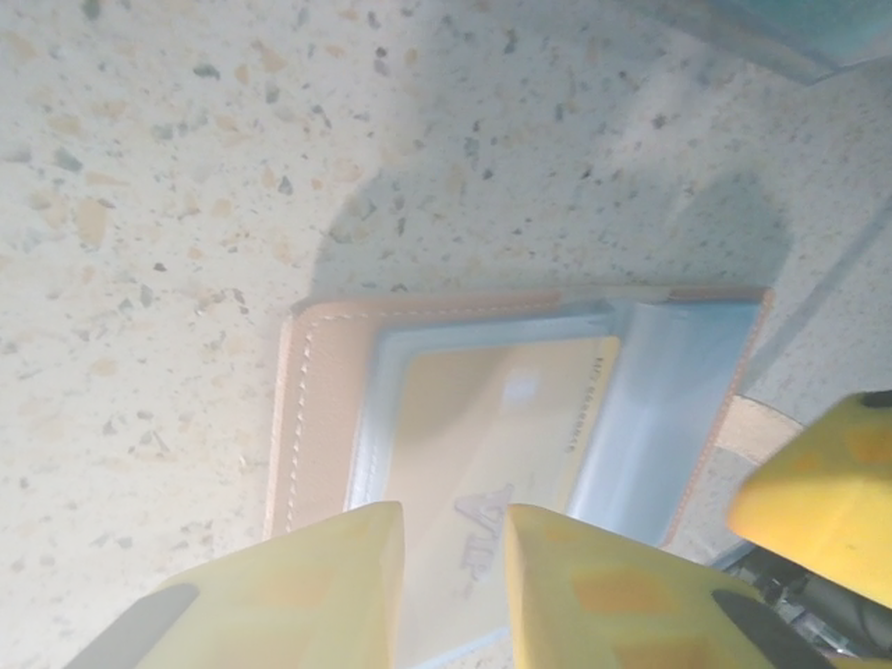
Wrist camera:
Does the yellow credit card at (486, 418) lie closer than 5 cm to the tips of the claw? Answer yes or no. Yes
